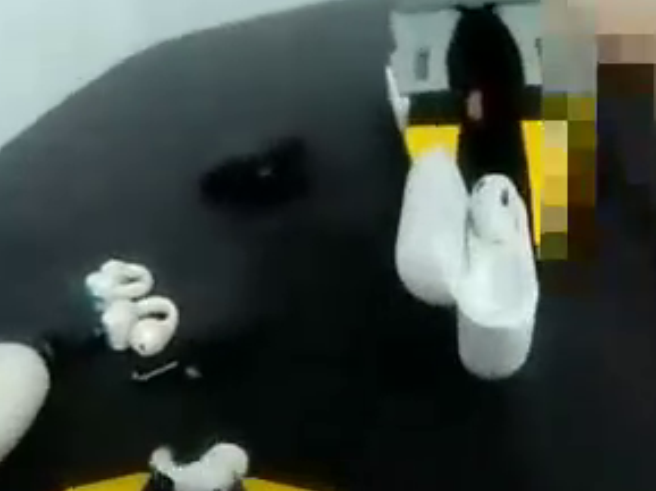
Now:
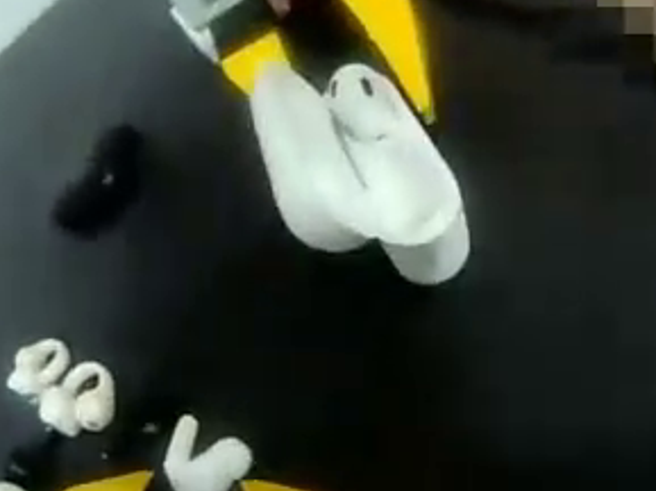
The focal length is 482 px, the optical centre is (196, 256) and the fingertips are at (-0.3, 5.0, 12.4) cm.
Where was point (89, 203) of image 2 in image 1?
[232, 181]
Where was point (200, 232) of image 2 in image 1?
[317, 249]
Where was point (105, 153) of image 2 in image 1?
[272, 151]
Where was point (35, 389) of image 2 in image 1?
[106, 296]
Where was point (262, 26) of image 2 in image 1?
[451, 117]
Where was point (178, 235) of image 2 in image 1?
[297, 241]
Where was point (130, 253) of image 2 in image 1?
[248, 235]
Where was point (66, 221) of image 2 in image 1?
[205, 185]
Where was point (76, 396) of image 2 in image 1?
[139, 318]
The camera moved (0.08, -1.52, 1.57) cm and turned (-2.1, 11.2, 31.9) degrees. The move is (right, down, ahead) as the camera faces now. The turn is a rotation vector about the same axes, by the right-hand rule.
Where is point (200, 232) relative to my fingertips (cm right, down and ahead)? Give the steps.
In image 1: (317, 249)
Lens distortion: small
With the camera's turn undone = (317, 249) rotated by (2.1, -11.2, -31.9) degrees = (199, 196)
Disparity in y = 196 - 232 = -36 px
Pixels from centre = 196 - 256 = -60 px
Depth = (focal length · move down - pixels from centre · move ahead) / disparity = (482 · (-1.52) - (-60) · 1.57) / (-36) = (-732.64 - (-94.2)) / (-36) = -638.44 / (-36) = 17.7 cm
Right of the camera = (x - centre x) · depth / focal length = (200 - 196) · 17.7 / 482 = 0.1 cm
Down from the camera = (y - centre y) · depth / focal length = (232 - 256) · 17.7 / 482 = -0.9 cm
From the fingertips = (right, down, depth) - fingertips = (0.1, -0.9, 17.7) - (-0.3, 5.0, 12.4) = (0.4, -5.9, 5.3) cm
Between the fingers? no
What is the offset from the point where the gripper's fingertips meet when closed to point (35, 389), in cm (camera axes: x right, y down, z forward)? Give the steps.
In image 1: (106, 296)
Lens distortion: too large to triangulate
Depth by eye ≈ 17.6 cm
Right of the camera ≈ -6.3 cm
Down from the camera ≈ 5.2 cm
From the fingertips = (right, down, depth) - fingertips = (-6.3, 5.2, 17.6) - (-0.3, 5.0, 12.4) = (-6.0, 0.2, 5.2) cm
Between the fingers? no
